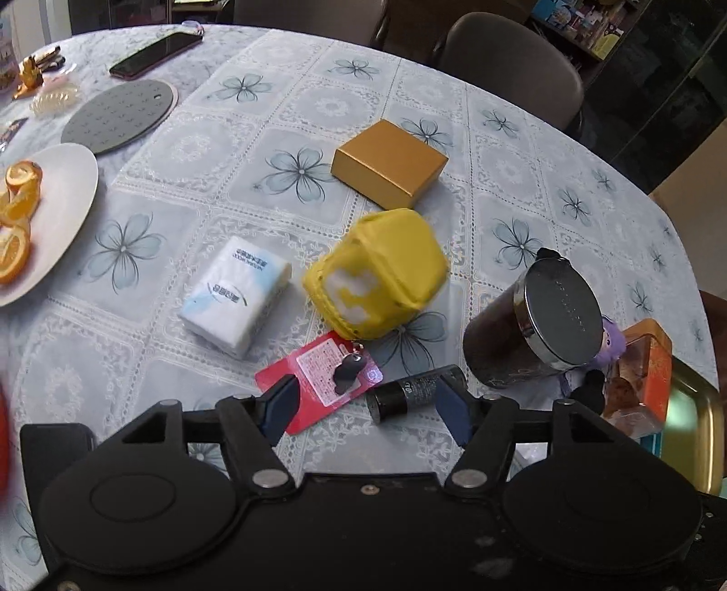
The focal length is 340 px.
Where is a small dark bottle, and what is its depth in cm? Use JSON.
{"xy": [415, 393], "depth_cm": 22.8}
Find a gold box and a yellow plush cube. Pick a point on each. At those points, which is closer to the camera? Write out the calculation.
Gold box: at (388, 162), depth: about 30.1 cm
Yellow plush cube: at (379, 275), depth: about 19.3 cm
Compare the depths: 19.3 < 30.1
Closer: yellow plush cube
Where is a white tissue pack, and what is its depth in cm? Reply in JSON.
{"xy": [236, 293], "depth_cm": 21.7}
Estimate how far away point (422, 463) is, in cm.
22.9
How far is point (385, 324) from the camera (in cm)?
21.6
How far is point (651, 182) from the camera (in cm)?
155.4
